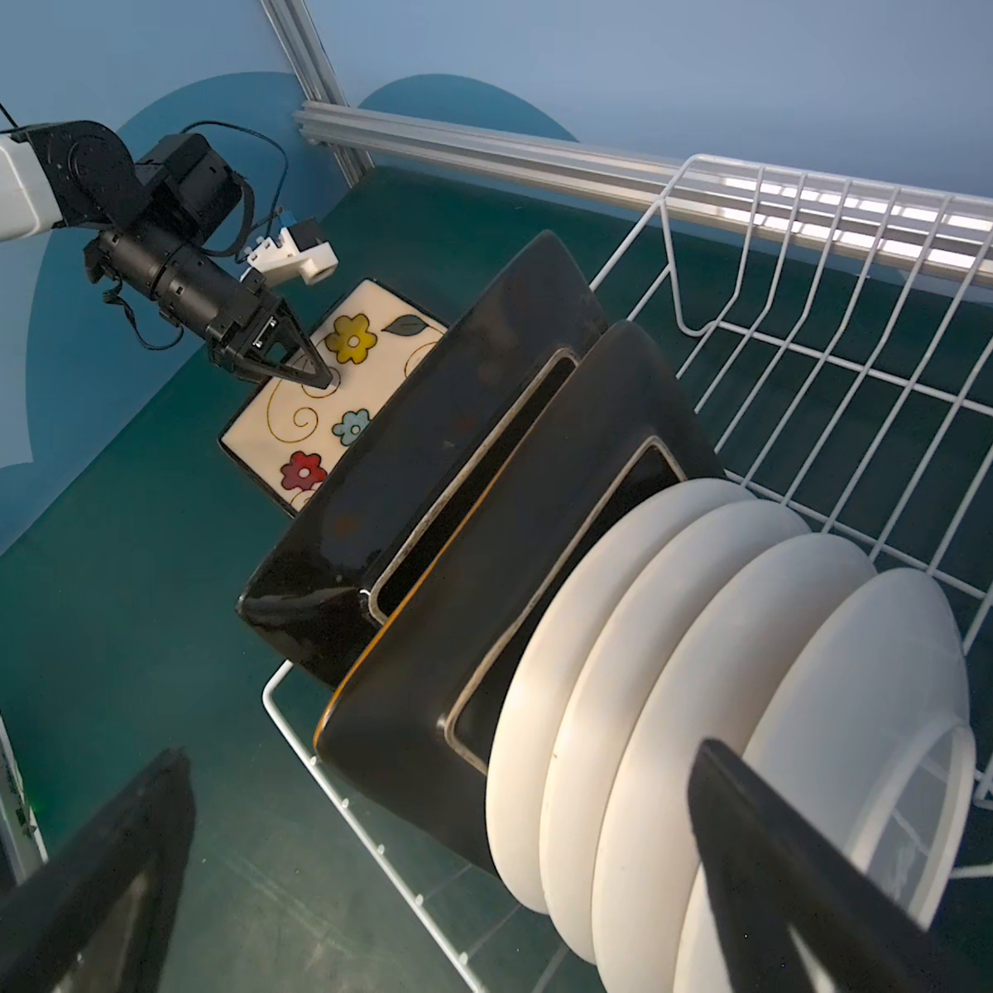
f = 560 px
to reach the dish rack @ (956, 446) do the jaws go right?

yes

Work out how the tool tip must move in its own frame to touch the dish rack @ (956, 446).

32.7 cm to the right, 5.8 cm down and 25.3 cm forward

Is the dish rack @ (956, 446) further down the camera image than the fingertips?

no

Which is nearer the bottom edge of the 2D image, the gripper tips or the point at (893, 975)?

the point at (893, 975)

